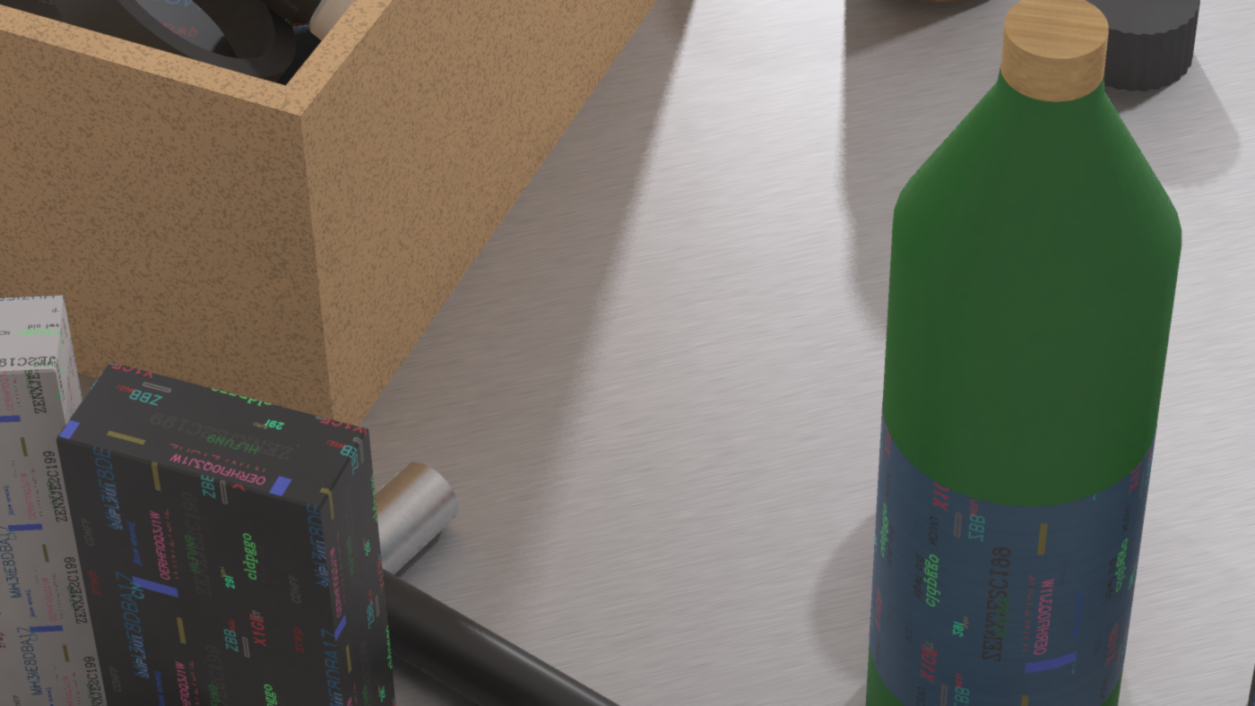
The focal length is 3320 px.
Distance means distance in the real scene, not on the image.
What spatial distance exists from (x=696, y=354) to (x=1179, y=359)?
0.621 feet

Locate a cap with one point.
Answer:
(1148, 41)

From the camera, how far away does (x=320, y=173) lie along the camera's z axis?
118.1 centimetres

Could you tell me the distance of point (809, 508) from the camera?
1.247m

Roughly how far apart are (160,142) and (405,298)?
5.47 inches

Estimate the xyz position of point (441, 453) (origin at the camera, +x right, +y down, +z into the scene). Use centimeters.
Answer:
(-7.1, 3.9, 127.0)

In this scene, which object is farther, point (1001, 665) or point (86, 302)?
point (86, 302)

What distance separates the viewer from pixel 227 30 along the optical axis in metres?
1.301

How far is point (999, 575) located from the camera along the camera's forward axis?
1058 mm

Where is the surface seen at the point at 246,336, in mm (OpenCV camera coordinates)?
(-143, -6, 1245)

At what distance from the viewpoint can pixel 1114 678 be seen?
1125 mm

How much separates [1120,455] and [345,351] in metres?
0.340

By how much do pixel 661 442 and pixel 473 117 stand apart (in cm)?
15.0

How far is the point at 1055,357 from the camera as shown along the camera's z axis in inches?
38.95

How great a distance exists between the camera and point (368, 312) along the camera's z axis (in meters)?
1.259

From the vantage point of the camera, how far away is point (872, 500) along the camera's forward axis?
1249mm

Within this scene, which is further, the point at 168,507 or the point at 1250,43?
the point at 1250,43
